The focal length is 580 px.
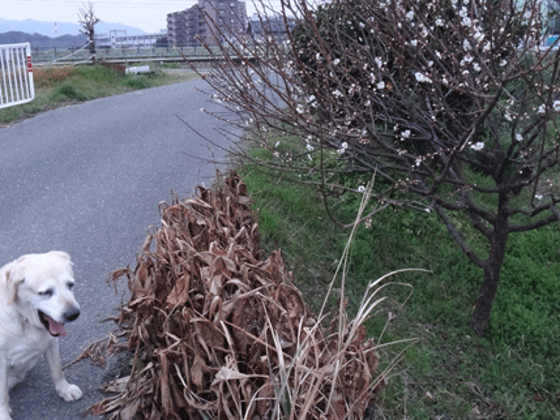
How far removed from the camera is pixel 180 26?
26.5 metres

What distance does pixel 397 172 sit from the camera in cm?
598

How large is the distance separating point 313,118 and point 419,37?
1.18m

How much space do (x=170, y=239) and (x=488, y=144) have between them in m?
4.82

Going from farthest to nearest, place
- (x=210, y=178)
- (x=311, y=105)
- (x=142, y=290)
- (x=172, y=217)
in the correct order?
(x=210, y=178) → (x=311, y=105) → (x=172, y=217) → (x=142, y=290)

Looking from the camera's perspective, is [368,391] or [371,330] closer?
[368,391]

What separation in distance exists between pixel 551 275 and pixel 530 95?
239 centimetres

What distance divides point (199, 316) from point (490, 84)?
2520 mm

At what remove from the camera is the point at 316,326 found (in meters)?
2.79

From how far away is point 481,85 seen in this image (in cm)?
382

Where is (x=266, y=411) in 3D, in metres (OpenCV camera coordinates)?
(-0.06, 0.90, 2.60)

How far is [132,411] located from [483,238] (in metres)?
4.83

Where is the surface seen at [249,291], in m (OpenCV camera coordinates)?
(-0.15, 0.41, 2.93)

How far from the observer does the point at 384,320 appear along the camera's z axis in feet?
15.8

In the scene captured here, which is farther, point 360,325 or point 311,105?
point 311,105

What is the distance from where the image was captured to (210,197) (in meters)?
4.38

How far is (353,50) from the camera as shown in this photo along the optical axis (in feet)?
17.7

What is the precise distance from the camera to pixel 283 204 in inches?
228

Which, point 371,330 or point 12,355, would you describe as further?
point 371,330

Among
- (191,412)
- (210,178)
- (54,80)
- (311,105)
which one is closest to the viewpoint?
(191,412)

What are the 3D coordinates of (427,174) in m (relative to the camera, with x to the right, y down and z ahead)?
(1.05, -0.26, 4.22)

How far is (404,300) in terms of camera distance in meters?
5.34

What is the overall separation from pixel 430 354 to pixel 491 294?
0.76m
